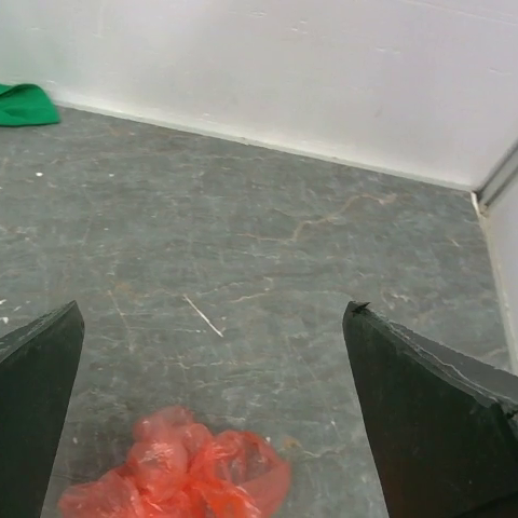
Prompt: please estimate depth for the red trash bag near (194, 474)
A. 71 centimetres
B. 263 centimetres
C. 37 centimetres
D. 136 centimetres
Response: C. 37 centimetres

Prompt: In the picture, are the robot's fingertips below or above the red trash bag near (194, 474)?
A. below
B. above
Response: B. above

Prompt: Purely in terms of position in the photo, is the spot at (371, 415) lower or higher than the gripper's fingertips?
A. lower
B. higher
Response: A. lower

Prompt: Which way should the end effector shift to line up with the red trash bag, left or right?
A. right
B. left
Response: B. left

